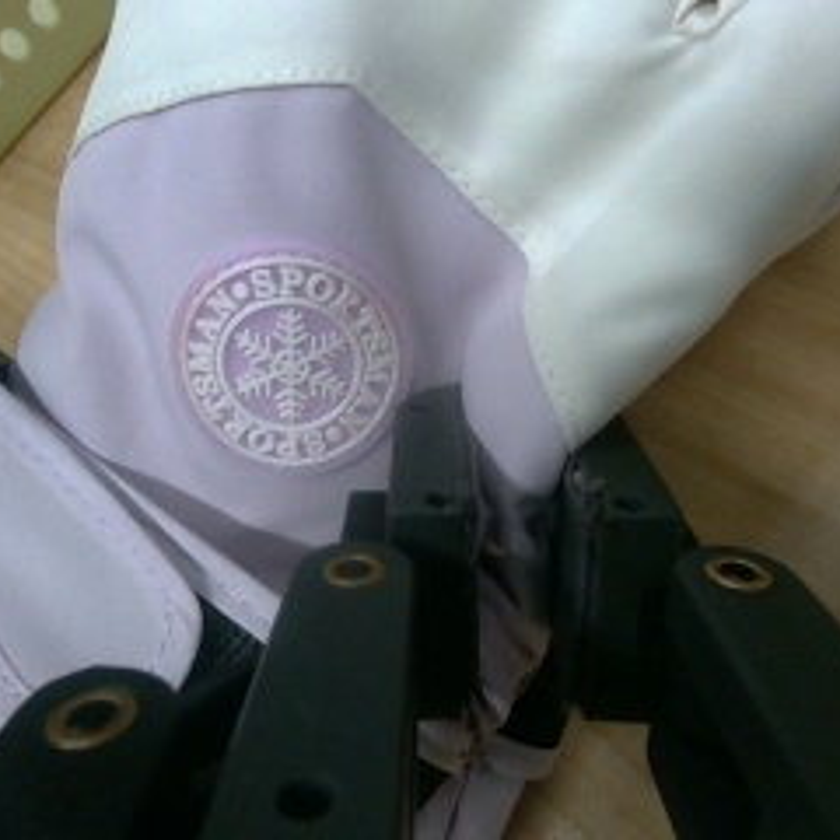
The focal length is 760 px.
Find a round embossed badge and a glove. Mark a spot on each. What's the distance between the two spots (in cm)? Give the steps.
Round embossed badge: at (288, 337), depth ≈ 8.8 cm
Glove: at (407, 197), depth ≈ 8.7 cm
Gap in the image plane ≈ 2.1 cm
Depth gap = 8.8 − 8.7 = 0.1 cm
Distance = √(gap in the image plane² + depth gap²) = √(2.1² + 0.1²) = 2.1 cm
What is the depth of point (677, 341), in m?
0.09
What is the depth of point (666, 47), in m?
0.08
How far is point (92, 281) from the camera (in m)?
0.09
